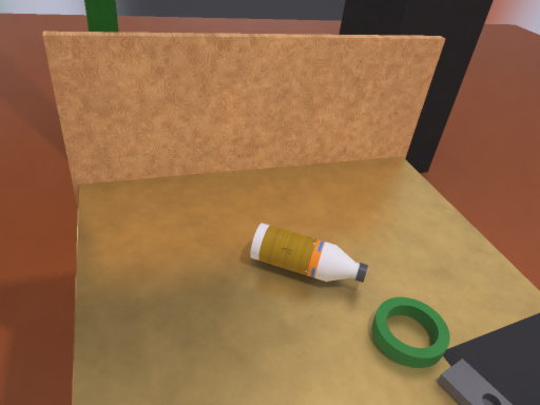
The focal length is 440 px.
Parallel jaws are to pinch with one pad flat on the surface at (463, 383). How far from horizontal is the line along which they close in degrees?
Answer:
Around 90°.
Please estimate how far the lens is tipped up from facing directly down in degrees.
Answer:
Around 53°.
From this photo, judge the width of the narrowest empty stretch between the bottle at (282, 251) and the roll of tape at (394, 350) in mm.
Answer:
Around 45 mm.
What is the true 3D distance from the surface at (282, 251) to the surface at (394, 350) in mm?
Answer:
Around 222 mm.
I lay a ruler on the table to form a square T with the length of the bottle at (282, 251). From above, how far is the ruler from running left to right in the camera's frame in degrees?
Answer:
Around 76°.
